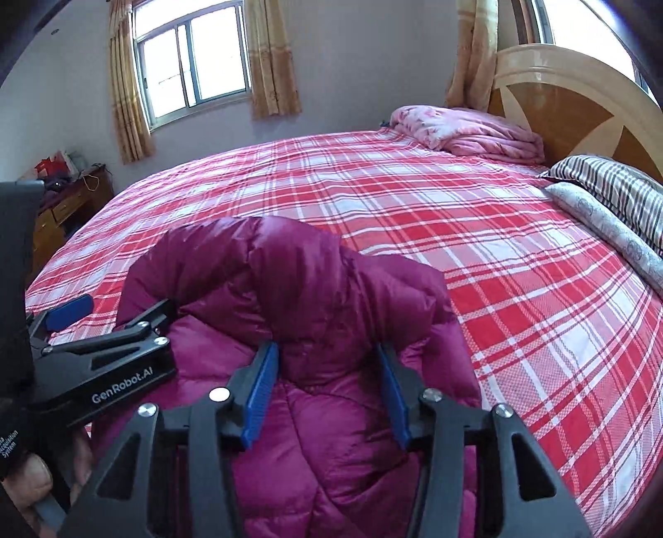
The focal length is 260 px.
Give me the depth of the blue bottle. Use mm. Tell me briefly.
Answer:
I don't see a blue bottle.
